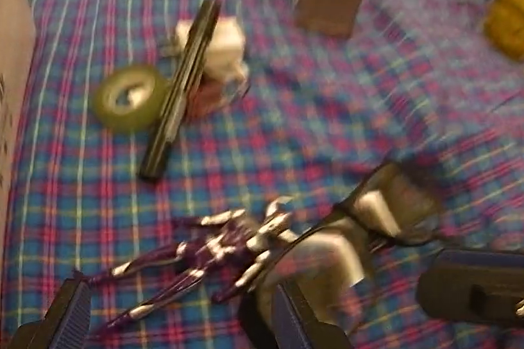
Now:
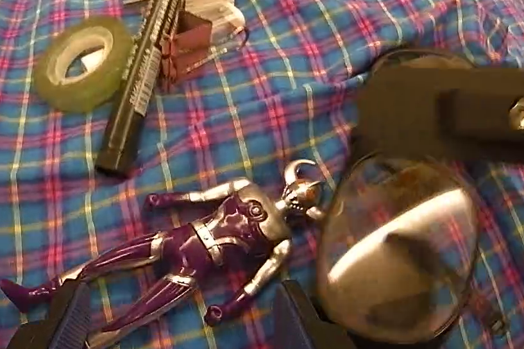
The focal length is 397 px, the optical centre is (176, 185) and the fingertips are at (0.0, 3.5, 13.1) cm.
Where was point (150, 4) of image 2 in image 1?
[180, 60]
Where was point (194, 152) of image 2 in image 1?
[207, 174]
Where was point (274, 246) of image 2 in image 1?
[257, 255]
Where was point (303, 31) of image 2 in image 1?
[293, 87]
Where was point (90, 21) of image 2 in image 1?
[133, 64]
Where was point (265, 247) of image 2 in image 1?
[250, 255]
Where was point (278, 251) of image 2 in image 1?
[260, 258]
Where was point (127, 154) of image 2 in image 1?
[160, 169]
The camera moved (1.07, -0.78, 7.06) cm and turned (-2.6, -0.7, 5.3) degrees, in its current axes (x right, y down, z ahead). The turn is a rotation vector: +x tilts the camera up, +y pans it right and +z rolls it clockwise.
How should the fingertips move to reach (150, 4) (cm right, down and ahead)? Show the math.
Match in image 1: (180, 60)
Lens distortion: too large to triangulate
Depth: about 16.0 cm
Right of the camera: about -1.2 cm
Down from the camera: about -7.9 cm
Offset = (right, down, depth) - fingertips = (-1.2, -7.9, 16.0) - (0.0, 3.5, 13.1) = (-1.2, -11.4, 2.9) cm
Between the fingers? no
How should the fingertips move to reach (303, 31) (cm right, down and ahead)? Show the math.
Match in image 1: (293, 87)
Lens distortion: too large to triangulate
Depth: about 18.0 cm
Right of the camera: about 6.3 cm
Down from the camera: about -7.7 cm
Offset = (right, down, depth) - fingertips = (6.3, -7.7, 18.0) - (0.0, 3.5, 13.1) = (6.3, -11.2, 4.9) cm
Between the fingers? no
